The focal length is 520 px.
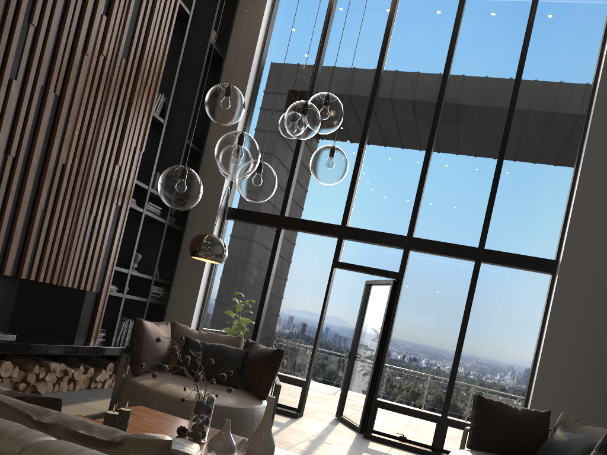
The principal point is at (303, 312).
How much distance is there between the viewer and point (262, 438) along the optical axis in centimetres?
263

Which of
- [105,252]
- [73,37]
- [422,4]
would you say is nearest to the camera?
[73,37]

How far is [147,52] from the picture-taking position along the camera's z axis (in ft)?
17.7

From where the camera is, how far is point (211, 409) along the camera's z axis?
9.77 feet

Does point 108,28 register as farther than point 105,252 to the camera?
No

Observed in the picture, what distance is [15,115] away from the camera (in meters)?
4.15

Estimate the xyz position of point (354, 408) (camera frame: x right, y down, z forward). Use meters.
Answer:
(0.67, 1.27, 6.82)

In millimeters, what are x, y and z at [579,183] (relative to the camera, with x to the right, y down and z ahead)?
(3070, -1424, 5772)

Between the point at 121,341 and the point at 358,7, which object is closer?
the point at 121,341

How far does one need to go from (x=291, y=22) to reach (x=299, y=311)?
13.4 feet

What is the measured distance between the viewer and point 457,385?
6.20m

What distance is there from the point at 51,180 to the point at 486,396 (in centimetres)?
512

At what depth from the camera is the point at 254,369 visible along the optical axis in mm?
4909

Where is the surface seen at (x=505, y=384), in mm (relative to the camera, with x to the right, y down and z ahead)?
(2354, 843, 6051)

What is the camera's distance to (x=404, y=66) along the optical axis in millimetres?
6740

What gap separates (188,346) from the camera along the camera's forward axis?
512 cm

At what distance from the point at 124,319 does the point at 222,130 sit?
288cm

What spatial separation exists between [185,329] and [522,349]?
3.84 m

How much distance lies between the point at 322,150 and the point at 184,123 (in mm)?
4266

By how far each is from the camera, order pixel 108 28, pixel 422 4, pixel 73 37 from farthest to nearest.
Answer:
pixel 422 4
pixel 108 28
pixel 73 37

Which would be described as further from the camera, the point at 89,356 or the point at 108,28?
the point at 89,356

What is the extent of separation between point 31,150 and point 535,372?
5.50 m

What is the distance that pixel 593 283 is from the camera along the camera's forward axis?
5.64 m
